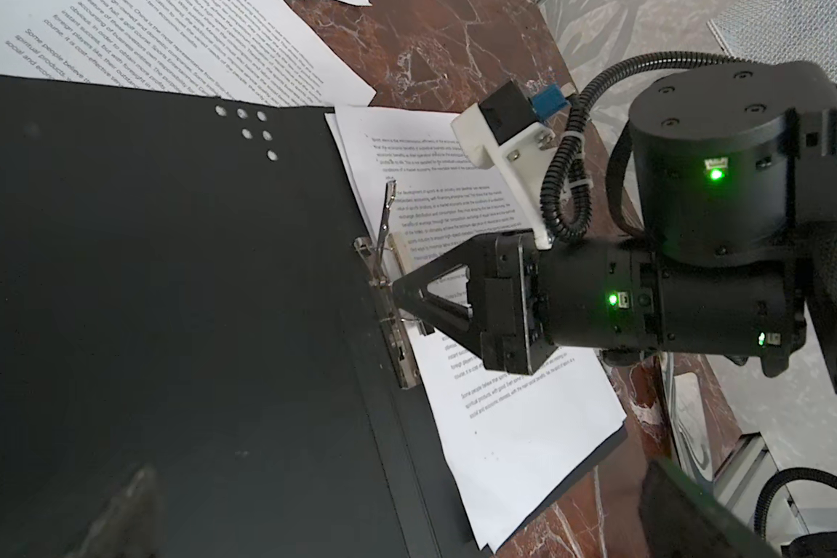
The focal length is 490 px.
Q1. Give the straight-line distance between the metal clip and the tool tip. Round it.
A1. 26 centimetres

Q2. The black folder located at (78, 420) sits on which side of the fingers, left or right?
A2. left

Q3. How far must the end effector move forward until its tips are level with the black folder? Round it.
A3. 9 centimetres

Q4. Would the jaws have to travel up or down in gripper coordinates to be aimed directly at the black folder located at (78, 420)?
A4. down

